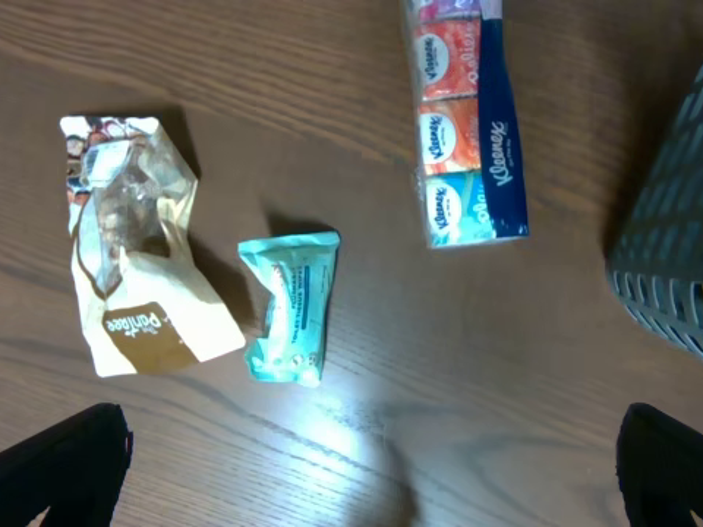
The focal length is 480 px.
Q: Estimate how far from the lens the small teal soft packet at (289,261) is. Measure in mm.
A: 365 millimeters.
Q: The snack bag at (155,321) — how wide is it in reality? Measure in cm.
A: 11 centimeters.
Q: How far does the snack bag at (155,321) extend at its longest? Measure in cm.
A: 23 centimeters.
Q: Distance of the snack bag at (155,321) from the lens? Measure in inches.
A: 15 inches.
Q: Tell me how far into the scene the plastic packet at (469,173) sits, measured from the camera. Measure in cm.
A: 34 centimeters.
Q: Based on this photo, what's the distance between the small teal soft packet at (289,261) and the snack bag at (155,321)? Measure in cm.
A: 12 centimeters.
